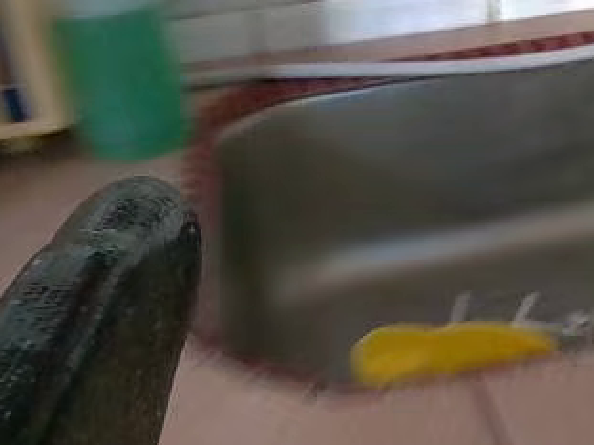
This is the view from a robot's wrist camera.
<question>Pixel (577, 20) and pixel (218, 211): which one is nearer to the camera?
[1] pixel (218, 211)
[2] pixel (577, 20)</question>
<answer>1</answer>
<question>Pixel (86, 83) and pixel (203, 407): which one is nearer to the camera?
[1] pixel (86, 83)
[2] pixel (203, 407)</question>
<answer>2</answer>
<question>Pixel (367, 60) and pixel (37, 371): which one is nearer to the camera?
[1] pixel (37, 371)
[2] pixel (367, 60)</question>
<answer>1</answer>
<question>What's the camera depth reading for pixel (272, 283)?
[1] 1.015 m
[2] 1.423 m
[3] 0.724 m
[4] 0.516 m</question>
<answer>4</answer>
